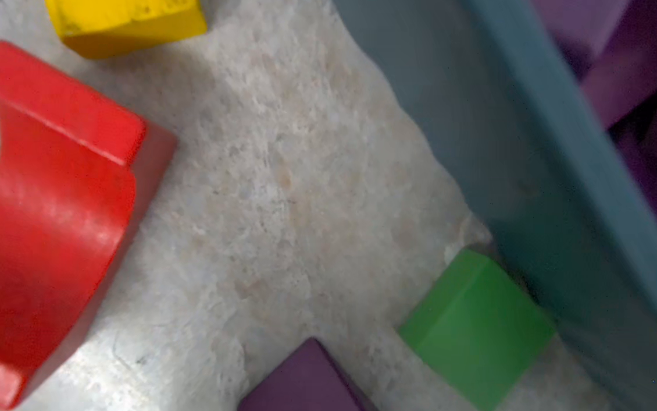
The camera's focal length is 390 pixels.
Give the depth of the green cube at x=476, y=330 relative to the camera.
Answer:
0.089 metres
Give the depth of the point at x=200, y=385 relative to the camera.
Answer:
0.090 metres
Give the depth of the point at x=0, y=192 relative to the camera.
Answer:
0.074 metres
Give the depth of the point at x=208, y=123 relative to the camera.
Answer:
0.087 metres
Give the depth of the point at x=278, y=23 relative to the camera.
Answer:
0.089 metres
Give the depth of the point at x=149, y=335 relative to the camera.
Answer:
0.088 metres
